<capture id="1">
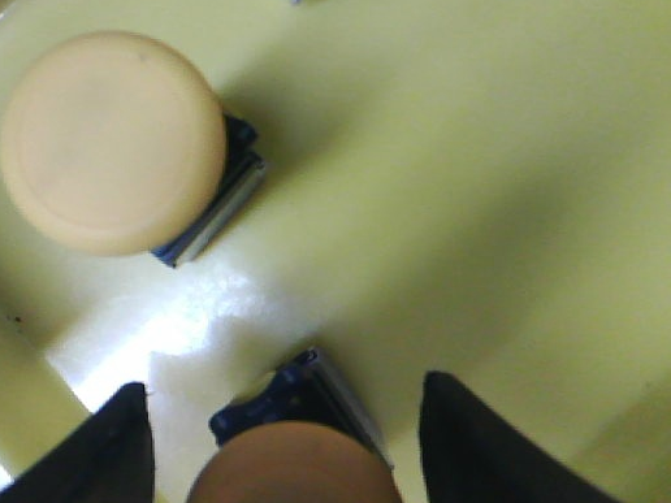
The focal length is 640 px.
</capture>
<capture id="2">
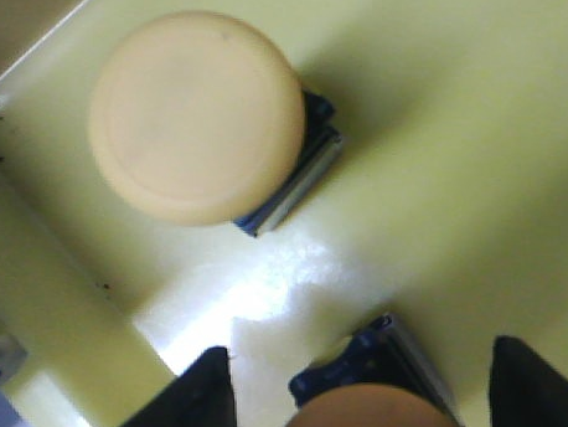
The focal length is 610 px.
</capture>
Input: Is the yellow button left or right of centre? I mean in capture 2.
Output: Left
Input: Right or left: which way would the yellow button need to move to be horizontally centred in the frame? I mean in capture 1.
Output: Right
